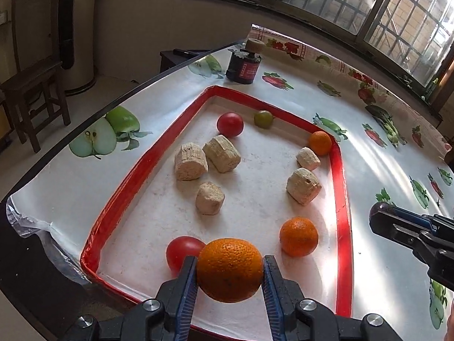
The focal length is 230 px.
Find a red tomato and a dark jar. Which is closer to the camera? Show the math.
Red tomato: at (231, 124), depth ≈ 26.3 cm
Dark jar: at (245, 61), depth ≈ 36.5 cm
Compare the depths: 26.3 < 36.5
Answer: red tomato
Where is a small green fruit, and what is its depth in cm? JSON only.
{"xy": [263, 118], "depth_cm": 30.5}
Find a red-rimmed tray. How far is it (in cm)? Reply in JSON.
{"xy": [151, 209], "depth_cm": 19.0}
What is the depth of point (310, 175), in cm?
22.8
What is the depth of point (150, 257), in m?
0.166
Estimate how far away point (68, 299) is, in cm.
13.1
